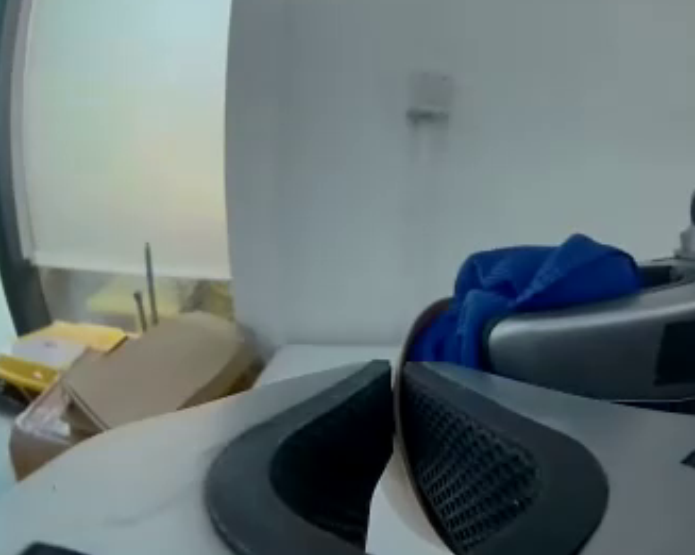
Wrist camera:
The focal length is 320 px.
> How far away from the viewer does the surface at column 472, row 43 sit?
Roughly 470 millimetres.
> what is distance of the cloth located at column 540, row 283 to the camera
Depth: 101 millimetres.
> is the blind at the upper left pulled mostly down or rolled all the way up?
mostly down
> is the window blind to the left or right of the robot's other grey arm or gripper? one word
left
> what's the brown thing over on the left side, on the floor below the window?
a cardboard box
